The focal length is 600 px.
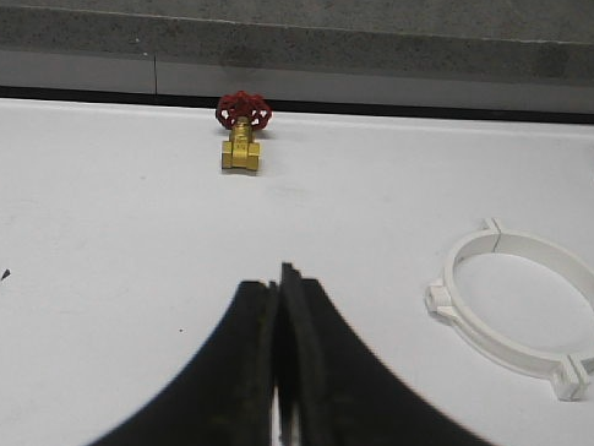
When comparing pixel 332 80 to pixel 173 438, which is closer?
pixel 173 438

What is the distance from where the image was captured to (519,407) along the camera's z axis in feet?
1.30

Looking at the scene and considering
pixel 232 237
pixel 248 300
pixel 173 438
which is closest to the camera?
pixel 173 438

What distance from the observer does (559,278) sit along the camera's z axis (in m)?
0.49

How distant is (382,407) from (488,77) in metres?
0.59

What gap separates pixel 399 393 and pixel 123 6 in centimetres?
54.0

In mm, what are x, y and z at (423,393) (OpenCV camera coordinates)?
(80, 108, 396)

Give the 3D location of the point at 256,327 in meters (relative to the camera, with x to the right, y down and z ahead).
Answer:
(-0.007, 0.017, 0.101)

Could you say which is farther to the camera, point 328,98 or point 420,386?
point 328,98

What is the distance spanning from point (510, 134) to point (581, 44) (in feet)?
0.35

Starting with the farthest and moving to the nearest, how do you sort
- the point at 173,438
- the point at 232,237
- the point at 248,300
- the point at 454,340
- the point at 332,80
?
the point at 332,80 > the point at 232,237 > the point at 454,340 > the point at 248,300 > the point at 173,438

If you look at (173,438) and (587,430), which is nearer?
(173,438)

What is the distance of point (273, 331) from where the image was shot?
10.5 centimetres

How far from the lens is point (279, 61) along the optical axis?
579 millimetres

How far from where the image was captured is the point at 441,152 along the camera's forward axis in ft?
1.95

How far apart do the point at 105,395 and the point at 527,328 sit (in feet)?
0.96

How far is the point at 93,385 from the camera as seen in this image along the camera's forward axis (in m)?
0.37

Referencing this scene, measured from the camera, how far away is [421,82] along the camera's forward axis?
0.61m

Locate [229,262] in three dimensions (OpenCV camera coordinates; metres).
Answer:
(-0.051, 0.030, 0.456)

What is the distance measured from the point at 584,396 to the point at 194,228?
29.7cm

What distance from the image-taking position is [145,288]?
0.43 meters

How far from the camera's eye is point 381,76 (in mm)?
601

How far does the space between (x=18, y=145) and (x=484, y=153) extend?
1.443 ft
